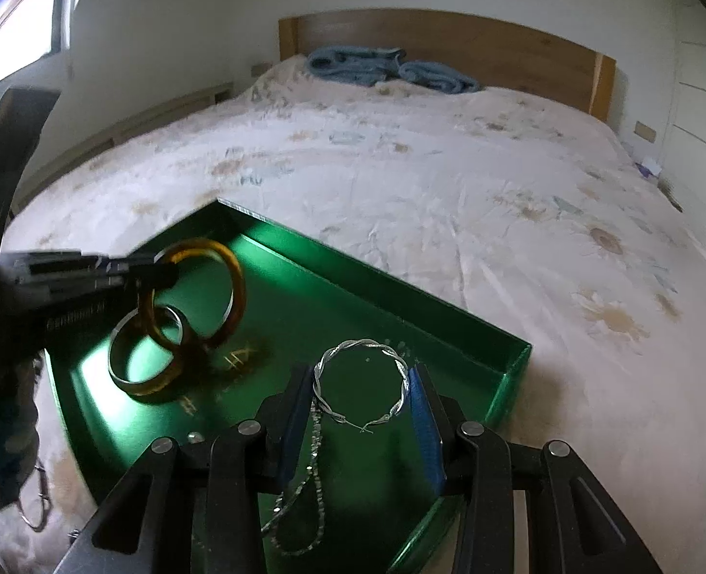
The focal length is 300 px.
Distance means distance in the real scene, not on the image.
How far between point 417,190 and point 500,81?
4.235ft

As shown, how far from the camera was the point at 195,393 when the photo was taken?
15.7cm

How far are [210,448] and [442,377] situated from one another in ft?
0.440

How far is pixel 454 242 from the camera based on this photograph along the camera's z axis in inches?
10.16

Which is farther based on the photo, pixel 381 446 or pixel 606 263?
pixel 606 263

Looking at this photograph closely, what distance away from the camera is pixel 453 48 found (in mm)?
1041

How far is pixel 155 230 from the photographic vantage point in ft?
0.970

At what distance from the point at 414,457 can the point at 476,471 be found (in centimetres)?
8.7

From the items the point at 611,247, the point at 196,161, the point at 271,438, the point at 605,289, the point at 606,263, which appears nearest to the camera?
the point at 271,438

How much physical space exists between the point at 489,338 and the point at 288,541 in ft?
0.500

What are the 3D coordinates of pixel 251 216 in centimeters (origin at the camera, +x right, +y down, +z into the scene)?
(-8.7, -6.1, 24.1)

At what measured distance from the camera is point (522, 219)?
29.4 centimetres

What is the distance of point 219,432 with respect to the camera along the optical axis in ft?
0.460

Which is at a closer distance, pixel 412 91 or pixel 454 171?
pixel 454 171

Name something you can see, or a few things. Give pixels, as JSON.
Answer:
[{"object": "chain", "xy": [306, 487]}, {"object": "twisted silver hoop", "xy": [361, 380]}]

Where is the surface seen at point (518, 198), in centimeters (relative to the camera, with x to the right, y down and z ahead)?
(21.4, -11.6, 33.3)

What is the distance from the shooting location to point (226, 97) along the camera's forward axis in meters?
1.615

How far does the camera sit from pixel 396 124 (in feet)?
2.020
